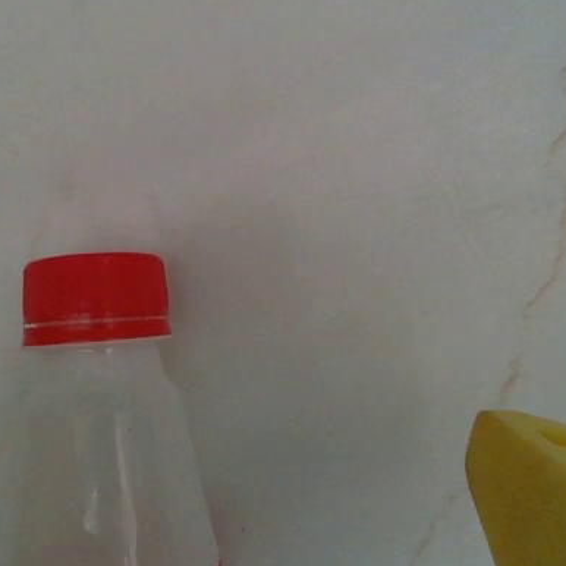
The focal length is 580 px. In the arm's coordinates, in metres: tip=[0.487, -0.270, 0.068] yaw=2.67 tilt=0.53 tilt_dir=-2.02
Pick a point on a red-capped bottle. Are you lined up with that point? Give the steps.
Red-capped bottle: at (104, 434)
Spot straight below the gripper: (218, 390)
Gap right in the picture ≈ -0.022 m
Gap up in the picture ≈ -0.005 m
Picture right, in the arm's axes = (cos(yaw), sin(yaw)) = (cos(2.67), sin(2.67)) = (-0.891, 0.454)
Picture up, in the arm's axes = (-sin(yaw), cos(yaw)) = (-0.454, -0.891)
Move = gap right × picture right + gap up × picture up = -0.022 × (-0.891, 0.454) + (-0.005) × (-0.454, -0.891) = (0.022, -0.006) m
New position = tip + move = (0.487, -0.270) + (0.022, -0.006) = (0.509, -0.276) m
Length of the move = √(0.022² + (-0.006)²) = 0.023 m
Lined up (within 0.02 m)? 0.023 ≥ 0.02, so no
